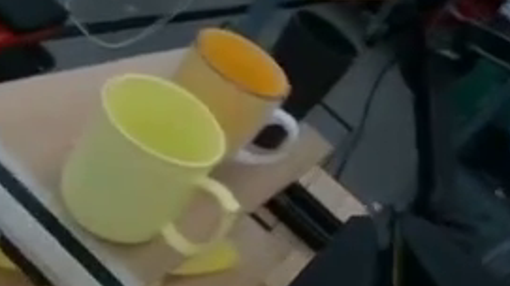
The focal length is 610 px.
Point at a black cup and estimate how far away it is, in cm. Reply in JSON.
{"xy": [315, 51], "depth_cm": 56.7}
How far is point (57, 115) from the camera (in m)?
0.472
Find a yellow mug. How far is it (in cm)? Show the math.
Pixel: (147, 155)
Edges: (84, 133), (237, 210)
Span in the image = √((237 - 84)² + (210 - 133)²) = 171 px
Physical span ≈ 10.8 cm
Depth = focal length · physical span / span in the image = 610 · 10.8 / 171 = 38.5 cm
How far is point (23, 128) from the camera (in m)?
0.441
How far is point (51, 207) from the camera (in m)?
0.407
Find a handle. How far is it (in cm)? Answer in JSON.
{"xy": [230, 209], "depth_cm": 39.4}
